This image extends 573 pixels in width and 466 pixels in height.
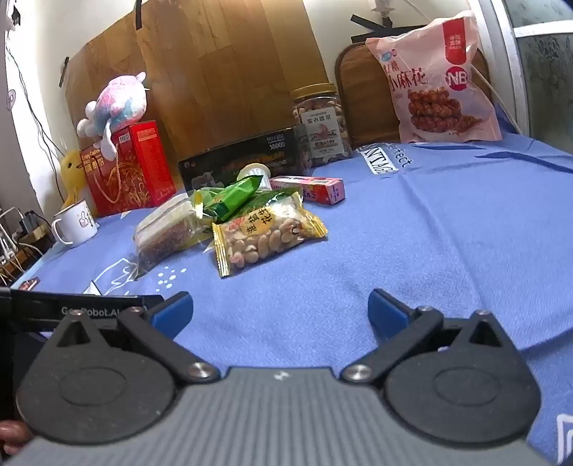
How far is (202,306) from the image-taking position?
0.19 metres

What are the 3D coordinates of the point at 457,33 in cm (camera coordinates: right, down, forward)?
(30.0, -32.6, 27.6)

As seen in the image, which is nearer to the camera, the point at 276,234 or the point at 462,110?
the point at 276,234

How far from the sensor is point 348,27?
1.442 feet

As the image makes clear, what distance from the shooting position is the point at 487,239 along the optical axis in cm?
15.0

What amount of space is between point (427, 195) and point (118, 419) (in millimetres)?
273

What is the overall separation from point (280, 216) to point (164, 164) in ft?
1.59

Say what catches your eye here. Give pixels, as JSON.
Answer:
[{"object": "pale wall", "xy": [32, 143]}]

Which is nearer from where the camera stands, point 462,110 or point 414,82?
point 462,110

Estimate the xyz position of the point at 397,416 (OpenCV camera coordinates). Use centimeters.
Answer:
(2.3, 3.7, 3.9)

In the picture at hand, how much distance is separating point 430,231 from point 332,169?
26.2 cm

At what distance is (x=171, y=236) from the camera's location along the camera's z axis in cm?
26.5

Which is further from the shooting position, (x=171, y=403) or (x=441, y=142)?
(x=441, y=142)

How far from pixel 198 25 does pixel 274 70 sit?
0.22m

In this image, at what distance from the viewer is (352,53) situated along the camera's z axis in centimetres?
45.8

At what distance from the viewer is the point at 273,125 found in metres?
0.57

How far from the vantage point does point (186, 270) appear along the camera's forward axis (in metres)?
0.24

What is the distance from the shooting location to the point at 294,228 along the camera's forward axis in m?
0.22
